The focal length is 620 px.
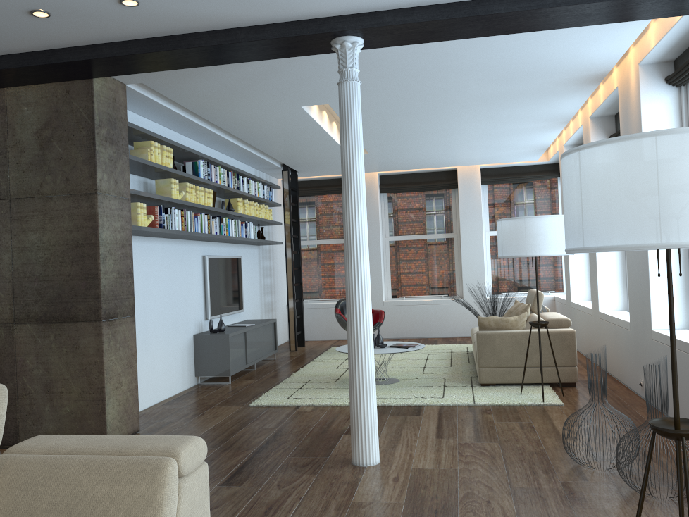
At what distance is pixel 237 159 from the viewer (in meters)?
9.25

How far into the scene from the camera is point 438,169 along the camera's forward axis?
11138 millimetres

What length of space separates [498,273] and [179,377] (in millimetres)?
6350

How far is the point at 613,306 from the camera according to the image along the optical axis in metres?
7.42

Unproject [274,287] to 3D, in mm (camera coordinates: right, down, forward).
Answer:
(-1224, 510, 10904)

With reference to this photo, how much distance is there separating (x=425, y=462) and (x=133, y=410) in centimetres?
256

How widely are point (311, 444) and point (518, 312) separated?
3563 millimetres

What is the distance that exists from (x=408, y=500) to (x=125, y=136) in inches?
147

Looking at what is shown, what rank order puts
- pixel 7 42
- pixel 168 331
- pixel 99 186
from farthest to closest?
pixel 168 331 > pixel 99 186 > pixel 7 42

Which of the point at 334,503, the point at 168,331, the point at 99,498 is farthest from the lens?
the point at 168,331

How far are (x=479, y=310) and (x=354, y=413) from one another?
7165mm

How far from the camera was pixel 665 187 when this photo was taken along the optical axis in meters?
1.94

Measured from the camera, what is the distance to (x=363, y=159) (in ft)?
14.0

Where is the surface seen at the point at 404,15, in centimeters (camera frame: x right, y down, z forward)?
(39, -157, 404)

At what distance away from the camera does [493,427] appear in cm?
503

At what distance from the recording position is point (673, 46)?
5.04 metres

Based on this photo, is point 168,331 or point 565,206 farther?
point 168,331

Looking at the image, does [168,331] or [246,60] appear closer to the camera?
[246,60]

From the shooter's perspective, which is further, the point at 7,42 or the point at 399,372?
the point at 399,372

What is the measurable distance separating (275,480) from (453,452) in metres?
1.28

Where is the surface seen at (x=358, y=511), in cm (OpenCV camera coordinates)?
(8, 139, 342)

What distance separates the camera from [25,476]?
2259 mm

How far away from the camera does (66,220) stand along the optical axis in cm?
493
